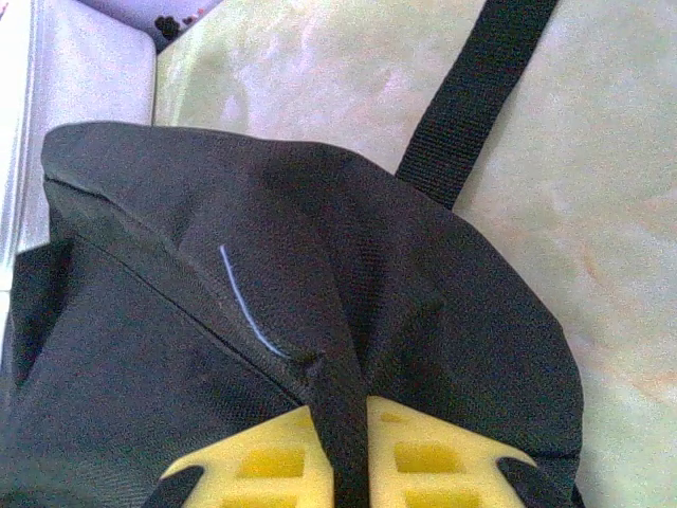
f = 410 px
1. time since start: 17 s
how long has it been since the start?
it's been 17 seconds.
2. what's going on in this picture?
a yellow gripper is holding or pressing against some black fabric, maybe a bag, on a pale marbled surface.
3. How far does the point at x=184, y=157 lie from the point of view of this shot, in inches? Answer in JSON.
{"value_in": 5.5}
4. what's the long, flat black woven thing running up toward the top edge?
a strap
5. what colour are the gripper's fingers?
they're yellow.
